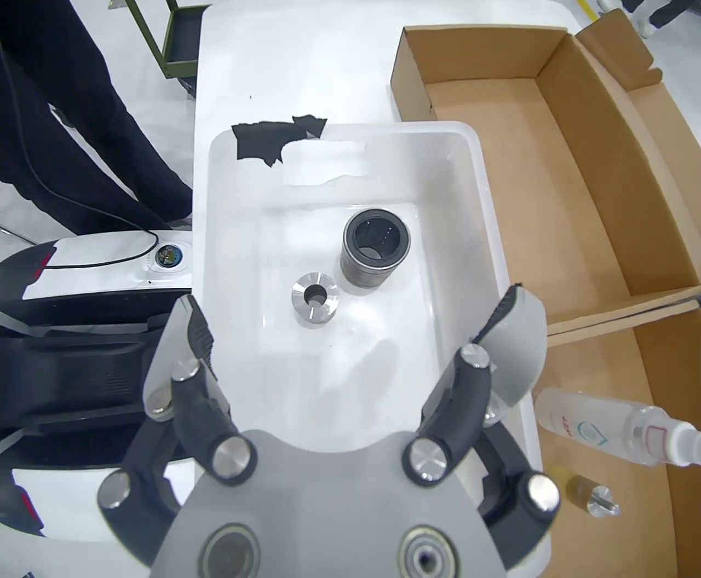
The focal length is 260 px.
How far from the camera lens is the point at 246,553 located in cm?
4.4

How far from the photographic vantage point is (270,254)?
0.874ft

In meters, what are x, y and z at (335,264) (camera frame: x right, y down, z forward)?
(-0.006, -0.015, 0.266)

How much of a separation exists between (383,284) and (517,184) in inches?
7.71

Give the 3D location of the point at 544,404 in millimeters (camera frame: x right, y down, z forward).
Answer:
(182, 112, 220)

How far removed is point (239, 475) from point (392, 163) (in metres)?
0.227

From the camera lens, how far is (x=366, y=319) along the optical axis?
25.5 centimetres

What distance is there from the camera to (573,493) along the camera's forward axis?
0.633 feet

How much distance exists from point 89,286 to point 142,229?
151 millimetres

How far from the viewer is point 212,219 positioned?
0.173 metres

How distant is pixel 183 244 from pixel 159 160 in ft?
1.203

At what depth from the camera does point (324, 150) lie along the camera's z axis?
0.665 feet

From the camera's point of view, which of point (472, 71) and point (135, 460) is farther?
point (472, 71)

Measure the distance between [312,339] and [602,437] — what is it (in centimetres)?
23.3

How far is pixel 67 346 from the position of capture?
19.29 inches

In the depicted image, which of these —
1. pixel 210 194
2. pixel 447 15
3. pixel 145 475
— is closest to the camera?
pixel 145 475

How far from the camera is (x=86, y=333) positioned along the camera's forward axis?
561 mm

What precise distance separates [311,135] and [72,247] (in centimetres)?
61.8

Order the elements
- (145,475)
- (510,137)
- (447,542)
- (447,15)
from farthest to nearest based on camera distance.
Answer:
(447,15) → (510,137) → (145,475) → (447,542)

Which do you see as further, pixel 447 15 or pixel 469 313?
pixel 447 15

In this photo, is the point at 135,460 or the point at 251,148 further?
the point at 251,148

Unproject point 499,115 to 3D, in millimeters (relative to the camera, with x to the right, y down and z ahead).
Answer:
(195, -201, 306)

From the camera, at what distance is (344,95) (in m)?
0.315
